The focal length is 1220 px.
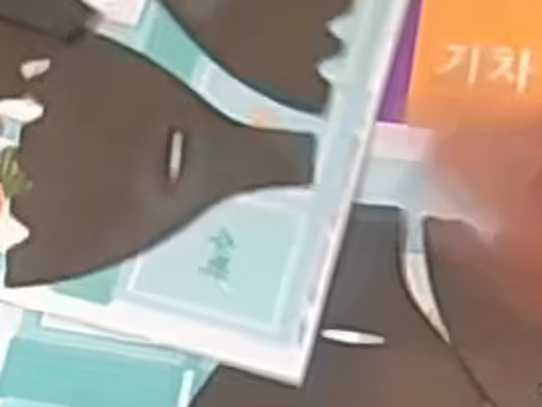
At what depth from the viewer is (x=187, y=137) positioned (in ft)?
1.99

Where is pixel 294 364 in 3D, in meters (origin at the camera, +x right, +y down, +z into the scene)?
(0.011, 0.073, 0.554)

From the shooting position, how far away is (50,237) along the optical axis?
57.9 centimetres

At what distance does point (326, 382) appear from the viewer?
0.56 m

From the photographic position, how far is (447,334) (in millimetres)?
565

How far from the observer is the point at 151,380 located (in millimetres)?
551

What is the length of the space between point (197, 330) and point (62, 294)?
0.217 ft

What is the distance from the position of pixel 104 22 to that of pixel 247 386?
0.21 m

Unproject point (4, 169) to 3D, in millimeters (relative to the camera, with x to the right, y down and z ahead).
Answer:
(-130, -17, 592)

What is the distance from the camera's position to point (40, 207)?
58.5 cm

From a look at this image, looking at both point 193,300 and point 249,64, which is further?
point 249,64

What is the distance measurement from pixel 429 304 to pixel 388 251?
32mm

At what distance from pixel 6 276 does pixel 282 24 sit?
0.20 metres

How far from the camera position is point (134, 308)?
56.6cm

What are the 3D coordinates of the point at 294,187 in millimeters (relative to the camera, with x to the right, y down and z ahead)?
(11, -8, 597)

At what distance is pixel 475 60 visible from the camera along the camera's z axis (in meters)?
0.64

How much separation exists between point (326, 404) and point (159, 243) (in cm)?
11.0

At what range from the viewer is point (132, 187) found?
0.59 metres

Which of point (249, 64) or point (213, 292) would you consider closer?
point (213, 292)

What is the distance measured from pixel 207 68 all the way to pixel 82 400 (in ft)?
0.61
